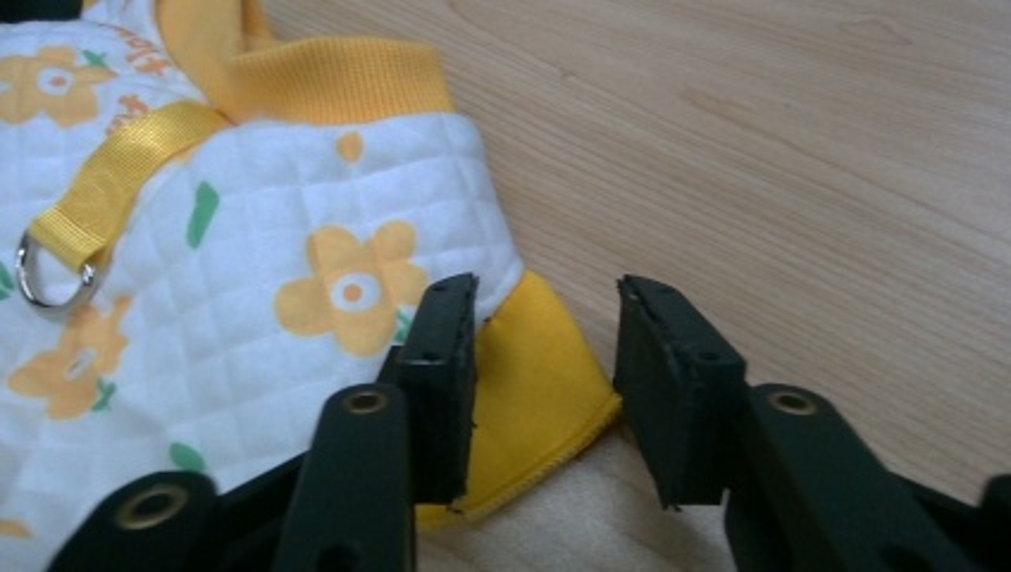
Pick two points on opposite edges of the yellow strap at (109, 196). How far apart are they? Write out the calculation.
Physical size ≈ 4.2 cm
Endpoints: (58, 256), (190, 102)
Size in the image = √((190 - 58)² + (256 - 102)²) = 203 px
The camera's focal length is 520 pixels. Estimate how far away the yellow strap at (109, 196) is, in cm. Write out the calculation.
Depth = focal length · physical size / size in the image = 520 · 4.2 / 203 = 10.8 cm
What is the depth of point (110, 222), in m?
0.101
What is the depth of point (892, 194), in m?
0.131
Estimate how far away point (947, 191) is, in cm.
13.0
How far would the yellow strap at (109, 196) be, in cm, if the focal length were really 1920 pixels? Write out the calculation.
Depth = focal length · physical size / size in the image = 1920 · 4.2 / 203 = 39.7 cm
